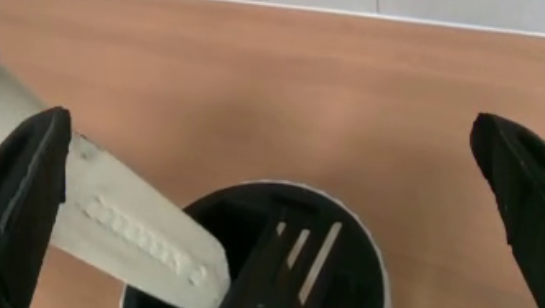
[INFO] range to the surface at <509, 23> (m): 0.681
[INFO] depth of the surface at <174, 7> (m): 0.923
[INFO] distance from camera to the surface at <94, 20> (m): 0.964
